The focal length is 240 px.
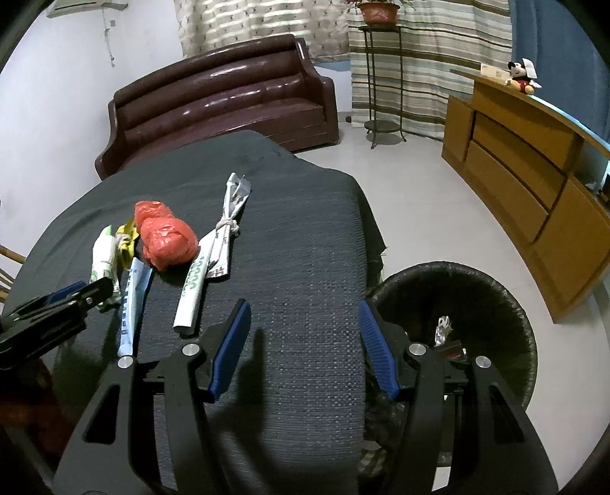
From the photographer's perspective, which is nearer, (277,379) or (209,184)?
(277,379)

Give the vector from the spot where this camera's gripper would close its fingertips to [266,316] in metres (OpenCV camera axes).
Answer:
(-0.025, 0.005, 0.005)

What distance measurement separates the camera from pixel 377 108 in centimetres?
158.7

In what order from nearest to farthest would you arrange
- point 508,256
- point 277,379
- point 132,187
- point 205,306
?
1. point 277,379
2. point 205,306
3. point 132,187
4. point 508,256

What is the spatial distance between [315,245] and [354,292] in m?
0.047

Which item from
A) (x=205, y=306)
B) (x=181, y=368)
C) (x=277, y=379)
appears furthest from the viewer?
(x=205, y=306)

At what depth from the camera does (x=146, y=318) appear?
140 mm

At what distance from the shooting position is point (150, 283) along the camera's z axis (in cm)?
16.3

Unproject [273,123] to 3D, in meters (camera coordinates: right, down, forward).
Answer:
(-0.216, -0.818, 1.399)

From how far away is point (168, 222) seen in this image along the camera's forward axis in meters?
0.155

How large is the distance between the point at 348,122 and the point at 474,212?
144.9 centimetres

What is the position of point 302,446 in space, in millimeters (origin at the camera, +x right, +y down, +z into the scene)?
(-2, 94, 81)

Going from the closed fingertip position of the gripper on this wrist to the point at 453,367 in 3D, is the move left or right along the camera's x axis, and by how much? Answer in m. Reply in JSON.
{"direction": "right", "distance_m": 0.052}

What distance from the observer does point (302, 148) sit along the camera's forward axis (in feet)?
5.161

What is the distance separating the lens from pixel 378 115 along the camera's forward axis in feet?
5.306

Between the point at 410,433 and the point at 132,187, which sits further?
the point at 132,187

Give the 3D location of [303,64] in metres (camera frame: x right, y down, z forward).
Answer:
(-0.023, -1.454, 1.470)

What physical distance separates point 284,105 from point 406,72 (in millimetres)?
958

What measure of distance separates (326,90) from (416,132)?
0.813 metres

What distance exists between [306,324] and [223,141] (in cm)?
42.2

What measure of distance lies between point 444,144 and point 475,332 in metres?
1.447

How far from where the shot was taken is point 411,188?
3.798 feet

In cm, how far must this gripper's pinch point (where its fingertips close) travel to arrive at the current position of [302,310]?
0.6

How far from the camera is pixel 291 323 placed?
130 millimetres

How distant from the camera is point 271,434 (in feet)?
0.282

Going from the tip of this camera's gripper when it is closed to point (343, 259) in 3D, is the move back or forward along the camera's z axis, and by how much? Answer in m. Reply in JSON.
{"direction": "forward", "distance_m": 0.028}

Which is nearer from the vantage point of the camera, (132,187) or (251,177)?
(251,177)
